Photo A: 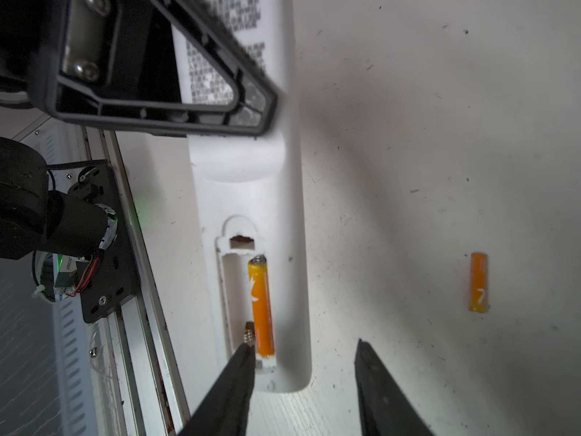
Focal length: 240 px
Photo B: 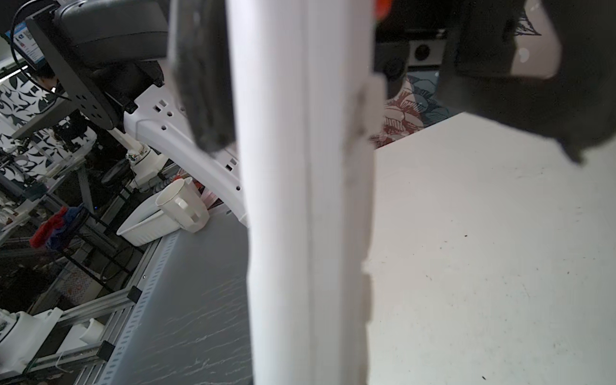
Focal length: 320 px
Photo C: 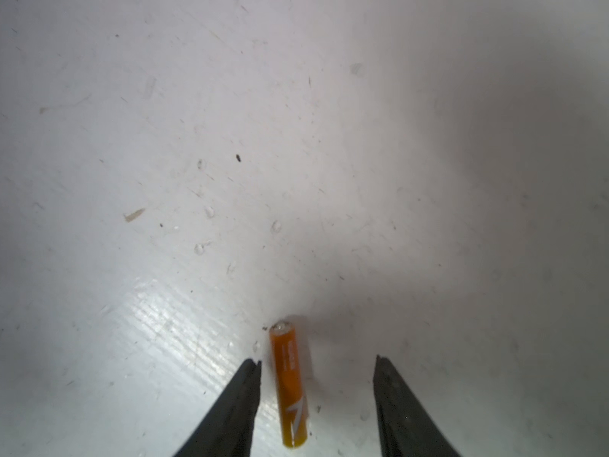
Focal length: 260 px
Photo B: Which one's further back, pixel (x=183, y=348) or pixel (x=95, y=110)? pixel (x=183, y=348)
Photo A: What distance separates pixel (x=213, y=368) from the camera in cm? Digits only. 24.1
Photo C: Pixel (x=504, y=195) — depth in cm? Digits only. 10.9
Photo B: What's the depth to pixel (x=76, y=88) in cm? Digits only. 33.3
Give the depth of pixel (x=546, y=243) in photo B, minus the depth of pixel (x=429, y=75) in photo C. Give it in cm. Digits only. 25.7
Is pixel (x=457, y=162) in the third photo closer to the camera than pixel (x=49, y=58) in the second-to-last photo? yep
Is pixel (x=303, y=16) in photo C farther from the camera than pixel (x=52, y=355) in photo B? nope
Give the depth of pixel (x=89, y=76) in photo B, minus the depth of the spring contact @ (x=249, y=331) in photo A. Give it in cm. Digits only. 20.8
